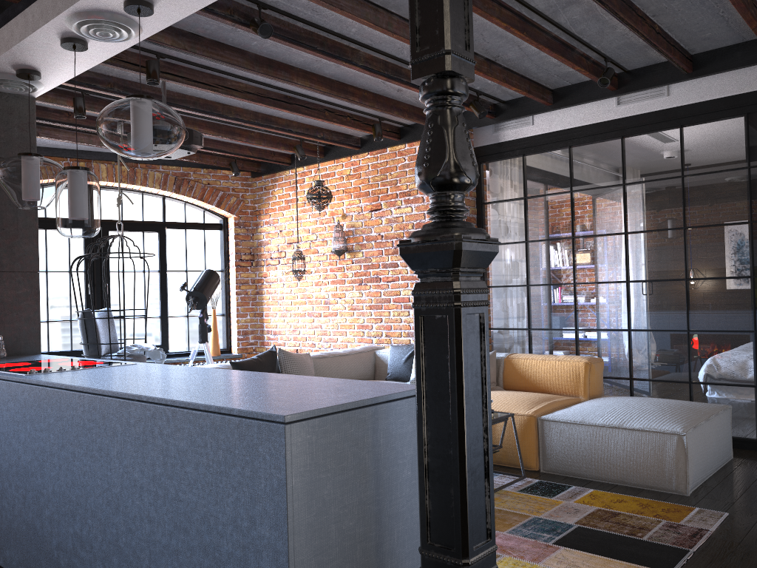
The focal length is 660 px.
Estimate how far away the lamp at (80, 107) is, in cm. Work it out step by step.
Endpoints: (78, 93), (80, 119)
True span ≈ 19.4 cm
Span in pixels = √((80 - 78)² + (119 - 93)²) = 26 px
Distance from the camera = focal length × true span / span in pixels = 660 × 19.4 / 26 = 492.5 cm
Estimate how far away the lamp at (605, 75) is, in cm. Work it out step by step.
Endpoints: (607, 59), (599, 86)
True span ≈ 19.5 cm
Span in pixels = √((607 - 599)² + (86 - 59)²) = 28 px
Distance from the camera = focal length × true span / span in pixels = 660 × 19.5 / 28 = 459.6 cm
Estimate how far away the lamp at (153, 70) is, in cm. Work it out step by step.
Endpoints: (152, 58), (153, 86)
True span ≈ 17.7 cm
Span in pixels = √((153 - 152)² + (86 - 58)²) = 28 px
Distance from the camera = focal length × true span / span in pixels = 660 × 17.7 / 28 = 417.2 cm
